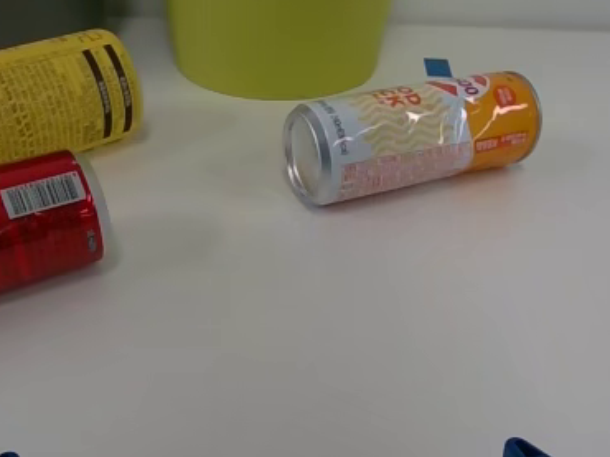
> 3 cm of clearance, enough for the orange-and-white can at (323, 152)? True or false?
False
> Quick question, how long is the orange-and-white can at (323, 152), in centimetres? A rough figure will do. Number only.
14
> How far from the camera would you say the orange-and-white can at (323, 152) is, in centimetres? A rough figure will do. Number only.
31
